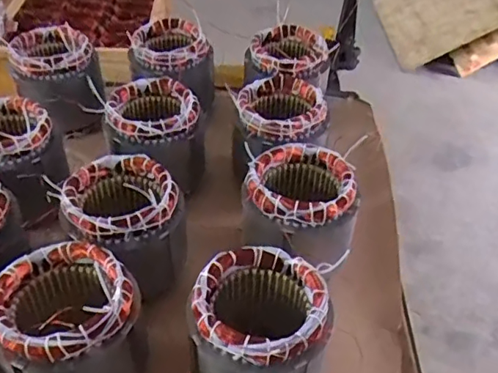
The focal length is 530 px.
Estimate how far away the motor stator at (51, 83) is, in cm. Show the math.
Endpoints: (65, 22), (65, 135)
Actual span ≈ 20.6 cm
Apparent span = 135 - 22 = 113 px
Depth = focal length × actual span / apparent span = 530 × 20.6 / 113 = 96.6 cm
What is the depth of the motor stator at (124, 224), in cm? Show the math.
Endpoints: (69, 176), (182, 270)
Actual span ≈ 20.1 cm
Apparent span = √((182 - 69)² + (270 - 176)²) = 147 px
Depth = focal length × actual span / apparent span = 530 × 20.1 / 147 = 72.5 cm
